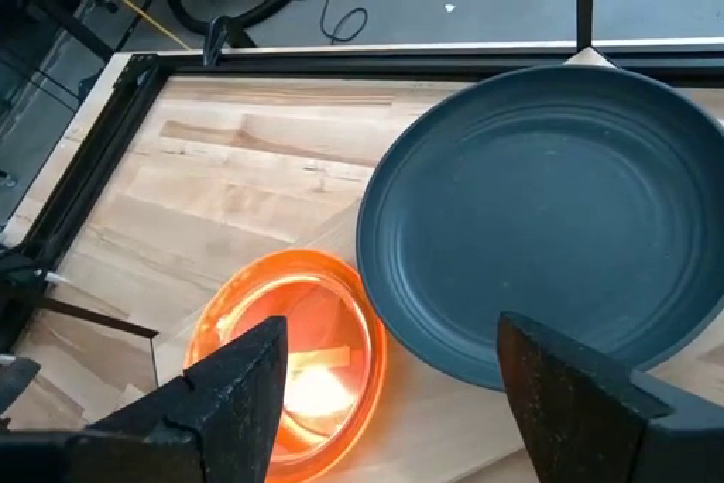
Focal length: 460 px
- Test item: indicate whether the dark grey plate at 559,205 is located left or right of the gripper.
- I'm going with right.
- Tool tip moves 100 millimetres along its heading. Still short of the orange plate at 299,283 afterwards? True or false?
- True
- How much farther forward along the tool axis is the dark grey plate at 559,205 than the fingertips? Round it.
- Estimated 16 centimetres.
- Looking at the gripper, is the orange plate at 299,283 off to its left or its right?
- Left, that's it.
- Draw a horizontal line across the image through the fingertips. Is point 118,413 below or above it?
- Point 118,413 appears below the fingertips in the image.
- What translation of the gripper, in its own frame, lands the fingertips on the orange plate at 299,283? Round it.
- Shift 5 centimetres left, 8 centimetres down and 22 centimetres forward.
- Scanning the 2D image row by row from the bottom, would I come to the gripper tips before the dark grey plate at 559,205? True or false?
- True.
